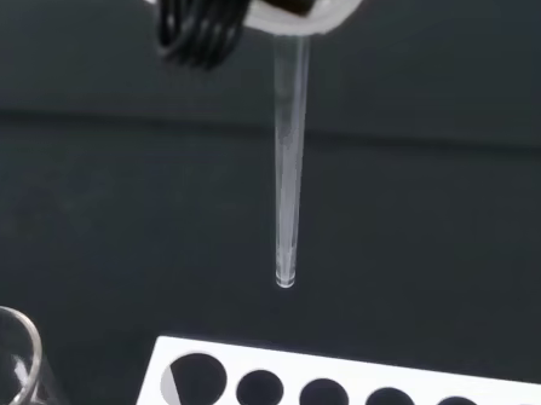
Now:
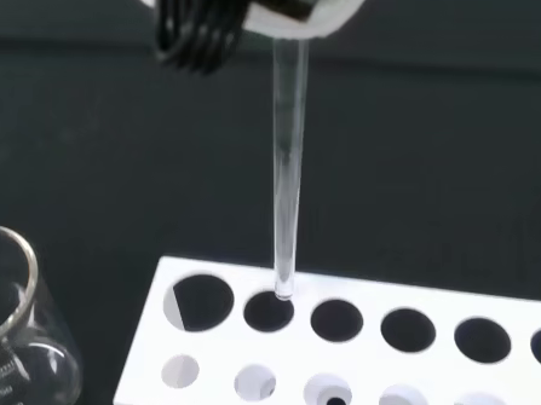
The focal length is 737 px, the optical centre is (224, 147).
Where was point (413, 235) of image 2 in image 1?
[399, 307]
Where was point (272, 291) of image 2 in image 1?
[264, 371]
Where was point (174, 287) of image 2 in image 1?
[171, 366]
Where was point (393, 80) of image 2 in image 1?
[380, 153]
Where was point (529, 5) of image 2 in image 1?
[508, 81]
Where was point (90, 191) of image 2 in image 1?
[90, 263]
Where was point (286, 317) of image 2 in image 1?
[276, 397]
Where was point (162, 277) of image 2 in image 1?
[159, 356]
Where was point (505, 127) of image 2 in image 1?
[486, 201]
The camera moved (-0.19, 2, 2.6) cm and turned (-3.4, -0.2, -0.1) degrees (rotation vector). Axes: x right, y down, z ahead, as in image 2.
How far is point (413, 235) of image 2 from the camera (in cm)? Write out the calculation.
In image 1: (399, 307)
Lens distortion: small
With the camera's turn undone = (399, 307) rotated by (3.4, 0.2, 0.1) degrees = (400, 262)
Disparity in y = 262 − 235 = 27 px
Pixels from centre = 262 − 147 = 115 px
Depth = (focal length × move down − pixels from centre × move ahead) / disparity = (737 × 2 − 115 × 2.6) / 27 = (1474 − 299) / 27 = 1175 / 27 = 43.5 cm
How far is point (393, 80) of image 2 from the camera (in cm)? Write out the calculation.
In image 1: (380, 153)
Lens distortion: small
With the camera's turn undone = (380, 153) rotated by (3.4, 0.2, 0.1) degrees = (383, 109)
Disparity in y = 109 − 80 = 29 px
Pixels from centre = 109 − 147 = -38 px
Depth = (focal length × move down − pixels from centre × move ahead) / disparity = (737 × 2 − (-38) × 2.6) / 29 = (1474 − (-98.8)) / 29 = 1572.8 / 29 = 54.2 cm
